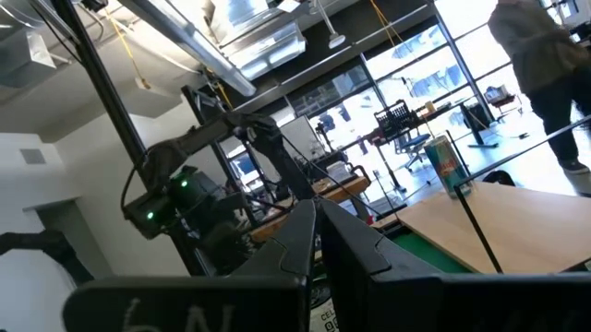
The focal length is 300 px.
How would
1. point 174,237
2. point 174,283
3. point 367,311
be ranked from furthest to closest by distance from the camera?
point 174,237 > point 367,311 > point 174,283

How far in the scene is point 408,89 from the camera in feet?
13.794

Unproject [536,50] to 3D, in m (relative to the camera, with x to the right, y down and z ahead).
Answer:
(1.681, -0.819, 2.073)

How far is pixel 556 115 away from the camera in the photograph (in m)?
2.146

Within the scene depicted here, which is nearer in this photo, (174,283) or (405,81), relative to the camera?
(174,283)

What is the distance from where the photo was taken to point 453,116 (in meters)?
4.089

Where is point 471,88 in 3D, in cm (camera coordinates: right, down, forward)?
(238.0, -106.6, 404.7)

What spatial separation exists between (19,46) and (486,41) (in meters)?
4.959

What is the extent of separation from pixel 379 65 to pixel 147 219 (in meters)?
4.321

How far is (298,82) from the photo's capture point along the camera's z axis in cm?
442.8

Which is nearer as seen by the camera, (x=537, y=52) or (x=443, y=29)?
(x=537, y=52)

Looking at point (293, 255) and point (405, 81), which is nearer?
point (293, 255)

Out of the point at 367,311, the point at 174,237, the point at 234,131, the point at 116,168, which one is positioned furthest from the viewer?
the point at 116,168

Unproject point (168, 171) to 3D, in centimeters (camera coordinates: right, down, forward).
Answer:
(-23.2, 0.8, 54.3)

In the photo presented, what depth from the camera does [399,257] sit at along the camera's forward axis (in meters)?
0.065

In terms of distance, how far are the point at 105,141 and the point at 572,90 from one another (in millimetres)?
4385

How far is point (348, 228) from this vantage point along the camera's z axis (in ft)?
0.263

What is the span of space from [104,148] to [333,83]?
3.093 metres

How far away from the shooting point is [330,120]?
14.205 feet

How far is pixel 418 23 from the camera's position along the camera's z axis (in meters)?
4.158

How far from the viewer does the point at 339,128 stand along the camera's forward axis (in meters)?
4.285

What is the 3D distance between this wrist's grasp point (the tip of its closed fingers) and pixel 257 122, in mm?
599

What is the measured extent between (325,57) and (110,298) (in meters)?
4.611

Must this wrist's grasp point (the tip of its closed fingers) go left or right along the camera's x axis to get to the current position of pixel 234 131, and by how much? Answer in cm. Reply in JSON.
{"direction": "left", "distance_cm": 14.8}

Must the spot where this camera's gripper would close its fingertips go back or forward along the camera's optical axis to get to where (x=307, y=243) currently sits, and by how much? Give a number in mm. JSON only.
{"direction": "back", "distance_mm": 38}

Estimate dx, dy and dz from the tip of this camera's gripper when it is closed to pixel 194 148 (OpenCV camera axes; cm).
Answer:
(-21.2, -5.5, 48.4)

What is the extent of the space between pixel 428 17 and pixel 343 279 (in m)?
4.879
